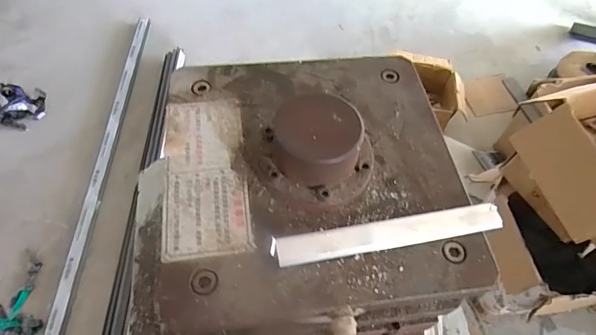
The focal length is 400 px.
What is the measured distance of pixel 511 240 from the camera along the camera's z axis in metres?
1.178

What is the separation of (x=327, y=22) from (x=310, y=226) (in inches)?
79.56

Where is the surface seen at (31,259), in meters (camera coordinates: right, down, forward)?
(-0.914, 0.317, 1.384)

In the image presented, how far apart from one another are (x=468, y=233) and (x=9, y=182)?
172.4 centimetres

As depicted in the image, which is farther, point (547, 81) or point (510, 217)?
point (547, 81)

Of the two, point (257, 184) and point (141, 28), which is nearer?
point (257, 184)

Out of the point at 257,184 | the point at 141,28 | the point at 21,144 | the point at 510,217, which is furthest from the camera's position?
the point at 141,28

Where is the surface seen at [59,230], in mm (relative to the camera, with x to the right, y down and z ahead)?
(-839, 220, 1420)

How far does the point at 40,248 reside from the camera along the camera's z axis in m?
1.405

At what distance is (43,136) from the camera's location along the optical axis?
1.629 meters

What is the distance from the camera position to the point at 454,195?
302 mm

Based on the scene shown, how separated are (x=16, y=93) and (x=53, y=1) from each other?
0.494 meters

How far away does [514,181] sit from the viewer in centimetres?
124.5

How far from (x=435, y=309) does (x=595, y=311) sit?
4.968 feet

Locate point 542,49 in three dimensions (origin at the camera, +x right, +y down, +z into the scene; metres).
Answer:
(1.311, -0.634, 2.164)

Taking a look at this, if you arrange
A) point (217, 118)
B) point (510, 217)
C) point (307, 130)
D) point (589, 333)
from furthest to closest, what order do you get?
point (589, 333) → point (510, 217) → point (217, 118) → point (307, 130)

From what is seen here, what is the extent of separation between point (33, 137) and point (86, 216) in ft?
1.569

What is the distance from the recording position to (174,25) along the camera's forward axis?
6.769ft

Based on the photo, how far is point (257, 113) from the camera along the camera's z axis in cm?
33.6

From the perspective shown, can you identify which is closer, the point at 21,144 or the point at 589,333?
the point at 589,333

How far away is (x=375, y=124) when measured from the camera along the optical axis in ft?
1.104

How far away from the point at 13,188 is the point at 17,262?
30.2 centimetres

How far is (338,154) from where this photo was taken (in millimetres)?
268
